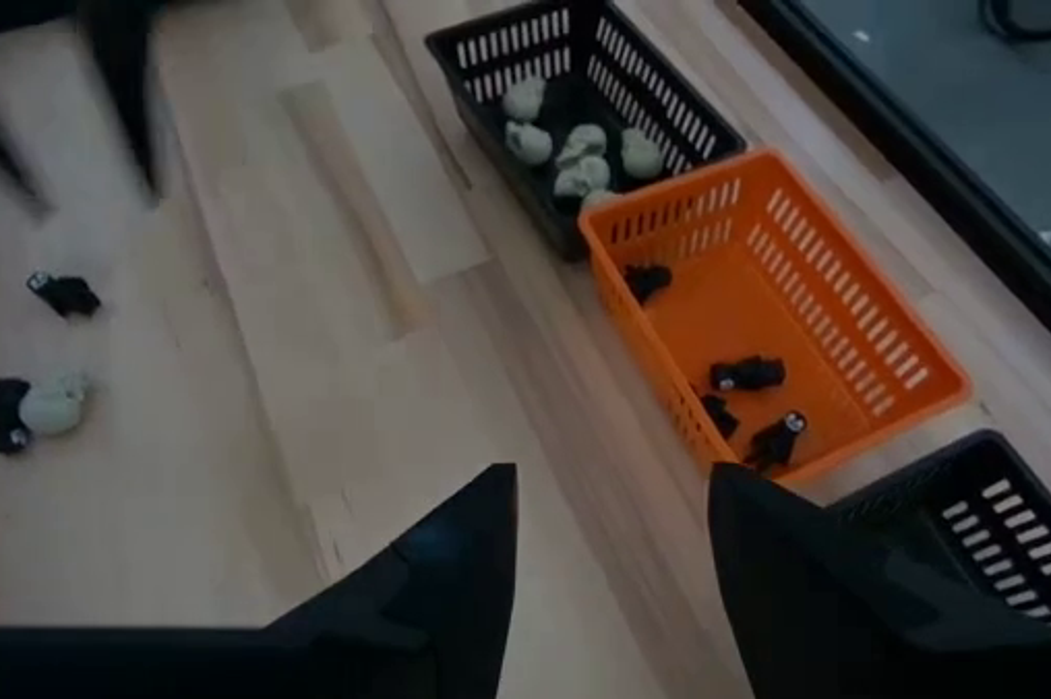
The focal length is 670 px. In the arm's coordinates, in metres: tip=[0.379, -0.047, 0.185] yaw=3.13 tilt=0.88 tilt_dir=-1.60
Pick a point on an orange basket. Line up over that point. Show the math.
Orange basket: pixel (781, 292)
Spot straight below the gripper: (562, 656)
Gap right in the picture ≈ 0.118 m
Gap up in the picture ≈ 0.178 m
Picture right, in the arm's axes = (cos(yaw), sin(yaw)) = (cos(3.13), sin(3.13)) = (-1.000, 0.012)
Picture up, in the arm's axes = (-sin(yaw), cos(yaw)) = (-0.012, -1.000)
Move = gap right · picture right + gap up · picture up = 0.118 · (-1.000, 0.012) + 0.178 · (-0.012, -1.000) = (-0.120, -0.177) m
New position = tip + move = (0.379, -0.047) + (-0.120, -0.177) = (0.259, -0.224) m
Distance to move = √((-0.120)² + (-0.177)²) = 0.214 m
Lined up to begin with (within 0.02 m)? 0.214 ≥ 0.02, so no
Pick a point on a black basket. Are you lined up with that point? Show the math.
Black basket: pixel (569, 42)
Spot straight below the gripper: (562, 656)
Gap right in the picture ≈ 0.008 m
Gap up in the picture ≈ 0.351 m
Picture right, in the arm's axes = (cos(yaw), sin(yaw)) = (cos(3.13), sin(3.13)) = (-1.000, 0.012)
Picture up, in the arm's axes = (-sin(yaw), cos(yaw)) = (-0.012, -1.000)
Move = gap right · picture right + gap up · picture up = 0.008 · (-1.000, 0.012) + 0.351 · (-0.012, -1.000) = (-0.012, -0.351) m
New position = tip + move = (0.379, -0.047) + (-0.012, -0.351) = (0.367, -0.398) m
Distance to move = √((-0.012)² + (-0.351)²) = 0.351 m
Lined up (within 0.02 m)? 0.351 ≥ 0.02, so no
